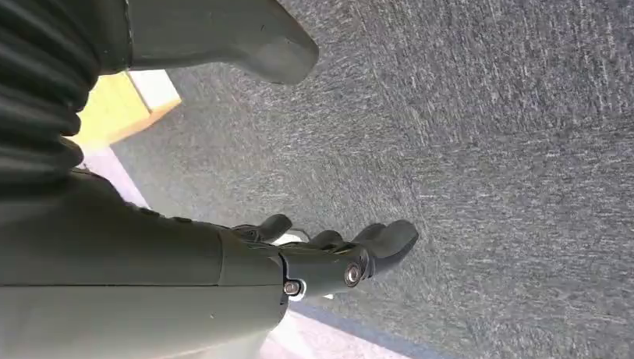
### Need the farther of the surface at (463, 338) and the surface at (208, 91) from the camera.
surface at (208, 91)

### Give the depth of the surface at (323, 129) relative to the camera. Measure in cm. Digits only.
95

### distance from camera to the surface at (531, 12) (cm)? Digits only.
51

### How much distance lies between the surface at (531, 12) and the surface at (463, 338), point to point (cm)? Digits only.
91

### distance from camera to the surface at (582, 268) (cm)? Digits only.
67

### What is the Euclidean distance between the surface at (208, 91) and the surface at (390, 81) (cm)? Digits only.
75

